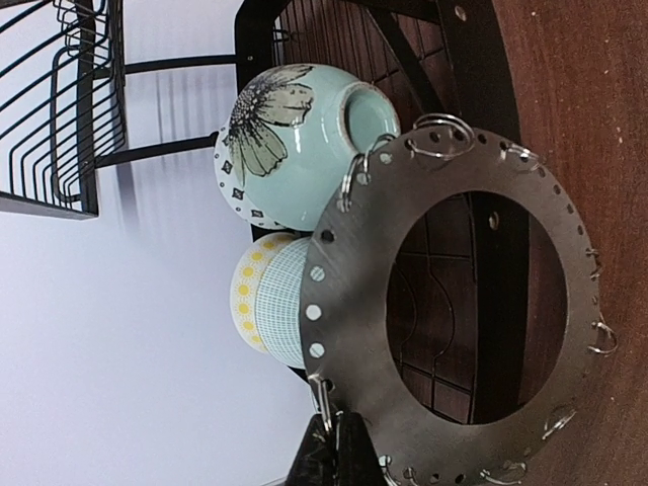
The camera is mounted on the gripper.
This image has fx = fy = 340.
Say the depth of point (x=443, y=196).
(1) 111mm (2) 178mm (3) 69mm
(1) 111mm
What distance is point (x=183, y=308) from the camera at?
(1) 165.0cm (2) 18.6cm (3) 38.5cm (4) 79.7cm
(3) 38.5cm
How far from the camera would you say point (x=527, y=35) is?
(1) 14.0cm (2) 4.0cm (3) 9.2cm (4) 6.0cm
(1) 14.0cm
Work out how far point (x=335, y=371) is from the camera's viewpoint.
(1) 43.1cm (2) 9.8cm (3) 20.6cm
(2) 9.8cm
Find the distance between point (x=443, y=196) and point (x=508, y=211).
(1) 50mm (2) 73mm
(1) 50mm
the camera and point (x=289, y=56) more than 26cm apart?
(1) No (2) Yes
(2) Yes
